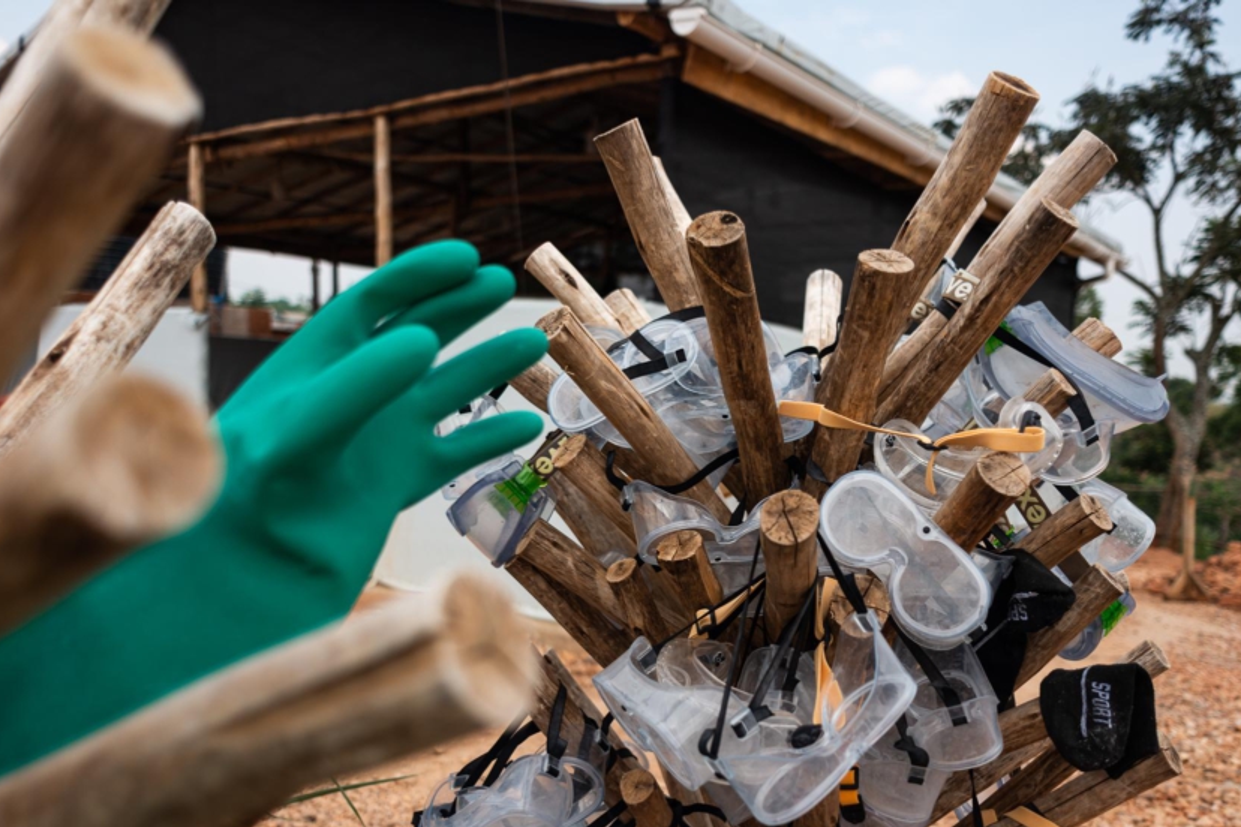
In terms of depth, which comes first from the camera: the spot at pixel <69, 119> or the wooden log at <95, 334>? the spot at pixel <69, 119>
In terms of depth, which comes first from the camera: the spot at pixel <117, 635> or the spot at pixel <861, 513>? the spot at pixel <117, 635>
Calculate the distance from the spot at pixel <117, 635> to the safety goggles at <813, 719>. I need it in inches. A rough figure will do. approximately 20 in
Length of the straight line joining the yellow elastic strap at <958, 439> and the wooden log at <95, 334>? I need it in inches. A rough figure will do. approximately 26 in
